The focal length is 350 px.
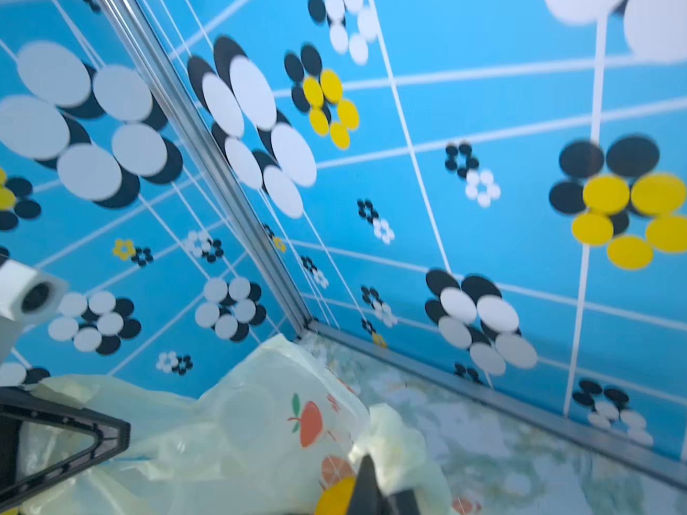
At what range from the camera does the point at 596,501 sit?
0.333m

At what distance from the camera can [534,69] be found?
0.262 metres

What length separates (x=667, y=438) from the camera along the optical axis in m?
0.342

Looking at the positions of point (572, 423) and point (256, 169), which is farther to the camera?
point (256, 169)

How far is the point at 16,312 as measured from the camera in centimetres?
23.5

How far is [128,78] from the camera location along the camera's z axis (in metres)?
0.611

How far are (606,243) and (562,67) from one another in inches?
5.71

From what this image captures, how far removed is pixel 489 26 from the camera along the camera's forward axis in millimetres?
269

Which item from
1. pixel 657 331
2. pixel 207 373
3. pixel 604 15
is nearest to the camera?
pixel 604 15

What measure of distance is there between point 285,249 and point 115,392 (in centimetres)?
49.9

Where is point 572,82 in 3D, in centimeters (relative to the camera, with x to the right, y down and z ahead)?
(17.0, -12.1, 24.9)

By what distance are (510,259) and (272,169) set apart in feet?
1.311

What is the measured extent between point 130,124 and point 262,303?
0.393 m

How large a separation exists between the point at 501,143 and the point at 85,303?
2.127ft

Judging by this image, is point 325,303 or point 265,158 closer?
point 265,158

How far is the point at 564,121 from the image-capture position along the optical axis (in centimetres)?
26.5

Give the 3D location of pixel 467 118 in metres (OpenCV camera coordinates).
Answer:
(0.117, -0.121, 0.320)

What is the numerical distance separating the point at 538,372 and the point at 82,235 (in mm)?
700

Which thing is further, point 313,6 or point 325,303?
point 325,303

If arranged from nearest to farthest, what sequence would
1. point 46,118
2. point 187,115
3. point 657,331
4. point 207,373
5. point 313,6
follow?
point 657,331 < point 313,6 < point 46,118 < point 187,115 < point 207,373

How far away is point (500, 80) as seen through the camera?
0.283 meters

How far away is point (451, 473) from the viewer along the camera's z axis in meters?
0.420

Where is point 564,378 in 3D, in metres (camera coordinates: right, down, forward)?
(0.274, 0.141, 0.404)
